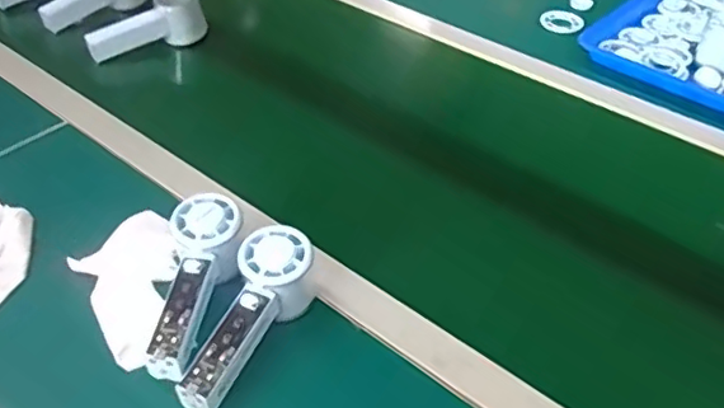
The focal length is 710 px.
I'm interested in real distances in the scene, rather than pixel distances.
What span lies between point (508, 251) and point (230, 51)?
1.940 ft

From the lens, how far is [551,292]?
4.093ft

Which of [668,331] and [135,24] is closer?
[135,24]

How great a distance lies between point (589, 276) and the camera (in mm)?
1234

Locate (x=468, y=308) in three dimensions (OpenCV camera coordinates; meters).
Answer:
(0.187, 0.184, 1.267)

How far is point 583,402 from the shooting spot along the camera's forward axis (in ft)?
4.056

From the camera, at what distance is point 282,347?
1.852 ft

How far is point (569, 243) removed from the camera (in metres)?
1.236

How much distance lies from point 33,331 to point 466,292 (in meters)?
0.814

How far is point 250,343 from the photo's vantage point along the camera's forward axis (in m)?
0.535

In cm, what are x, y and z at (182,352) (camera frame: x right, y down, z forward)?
(-13.3, 11.0, 52.7)

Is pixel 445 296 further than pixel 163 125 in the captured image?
Yes

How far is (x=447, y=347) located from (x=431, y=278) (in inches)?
27.05

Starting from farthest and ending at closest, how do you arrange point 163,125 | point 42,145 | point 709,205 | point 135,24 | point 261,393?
point 709,205 > point 163,125 > point 135,24 > point 42,145 > point 261,393

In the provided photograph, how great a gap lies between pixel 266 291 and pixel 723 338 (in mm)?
920

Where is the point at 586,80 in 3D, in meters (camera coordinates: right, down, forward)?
(0.288, -0.158, 0.918)

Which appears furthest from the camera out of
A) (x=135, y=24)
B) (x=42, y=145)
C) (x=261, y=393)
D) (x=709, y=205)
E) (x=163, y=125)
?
(x=709, y=205)

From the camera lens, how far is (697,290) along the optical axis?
1.190 metres

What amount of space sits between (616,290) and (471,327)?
253 mm

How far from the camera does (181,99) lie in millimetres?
1006

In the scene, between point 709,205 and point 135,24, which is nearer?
point 135,24

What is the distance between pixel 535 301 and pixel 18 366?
2.940ft

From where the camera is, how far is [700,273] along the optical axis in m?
1.187
